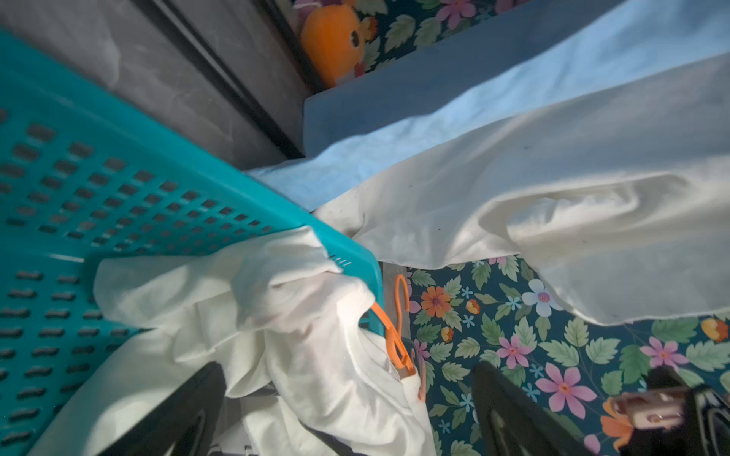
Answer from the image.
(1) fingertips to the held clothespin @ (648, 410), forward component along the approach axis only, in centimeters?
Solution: 8 centimeters
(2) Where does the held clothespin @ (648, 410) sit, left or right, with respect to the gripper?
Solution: right
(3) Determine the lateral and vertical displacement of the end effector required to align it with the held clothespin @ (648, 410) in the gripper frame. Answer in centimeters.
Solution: right 28 centimeters and down 16 centimeters
